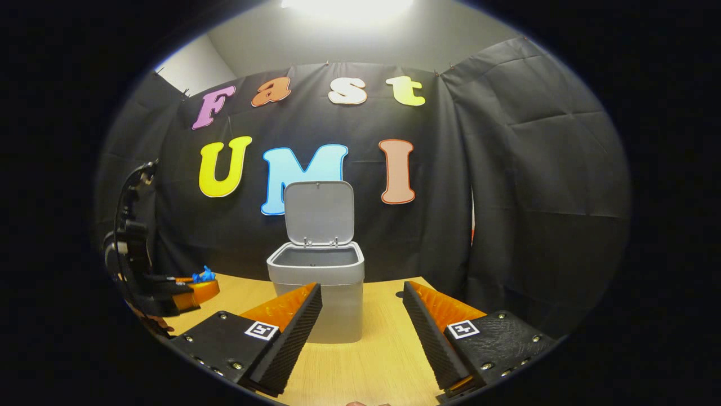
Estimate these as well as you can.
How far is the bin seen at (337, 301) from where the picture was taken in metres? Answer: about 0.291 m
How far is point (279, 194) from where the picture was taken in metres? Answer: about 0.634 m
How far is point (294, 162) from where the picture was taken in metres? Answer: about 0.640 m
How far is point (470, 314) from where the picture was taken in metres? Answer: about 0.079 m
